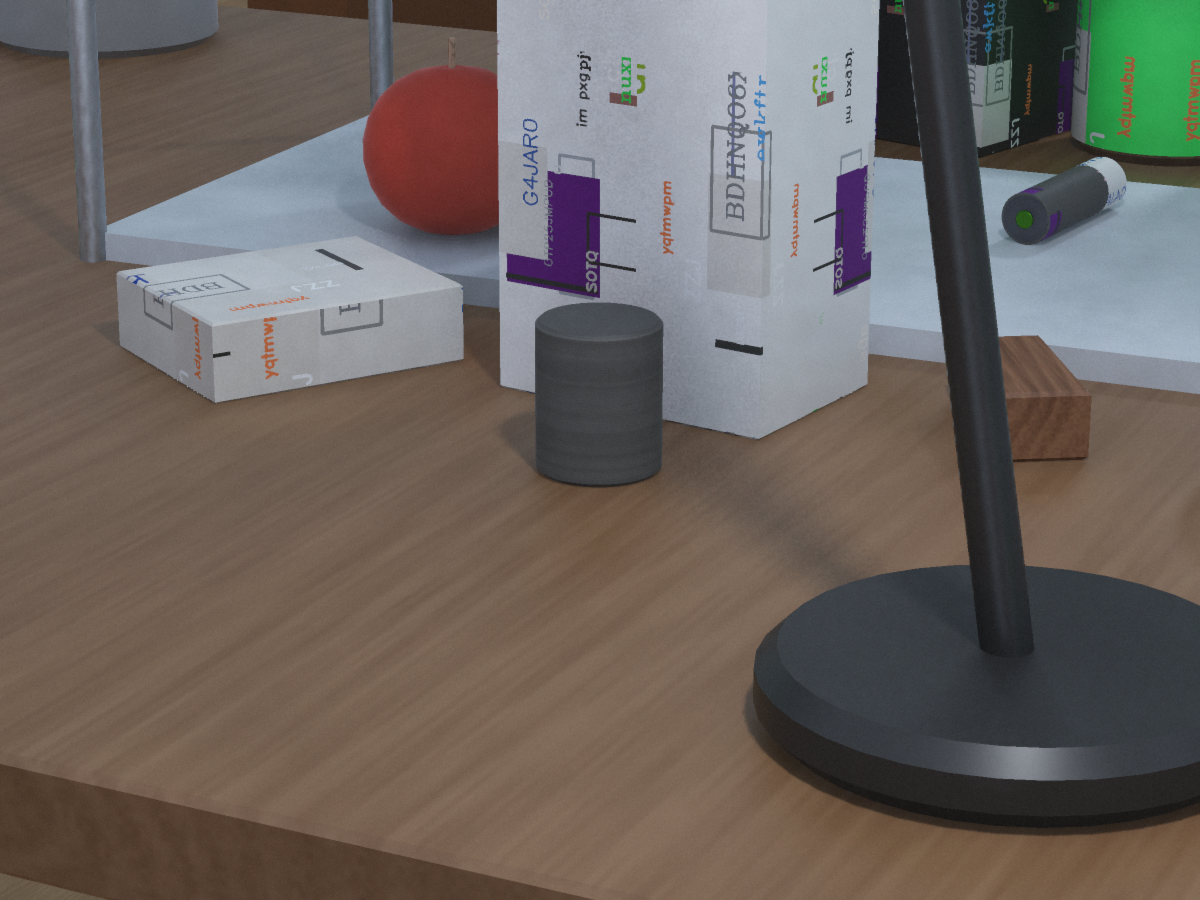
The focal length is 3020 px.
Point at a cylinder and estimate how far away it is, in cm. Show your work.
Location: (598, 394)
Endpoints: (598, 302), (598, 486)
Apparent size = 486 - 302 = 184 px
True size ≈ 5.2 cm
Distance from the camera = focal length × true size / apparent size = 3020 × 5.2 / 184 = 85.3 cm
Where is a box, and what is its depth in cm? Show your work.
Location: (289, 318)
Endpoints: (120, 344), (462, 293)
Apparent size = √((462 - 120)² + (344 - 293)²) = 346 px
True size ≈ 11.0 cm
Distance from the camera = focal length × true size / apparent size = 3020 × 11.0 / 346 = 96.0 cm
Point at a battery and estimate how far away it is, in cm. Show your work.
Location: (1063, 200)
Endpoints: (1052, 177), (1075, 223)
Apparent size = √((1075 - 1052)² + (223 - 177)²) = 51 px
True size ≈ 1.8 cm
Distance from the camera = focal length × true size / apparent size = 3020 × 1.8 / 51 = 106.6 cm
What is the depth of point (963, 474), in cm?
65.6
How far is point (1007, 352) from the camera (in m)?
0.874
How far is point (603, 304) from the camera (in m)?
0.838
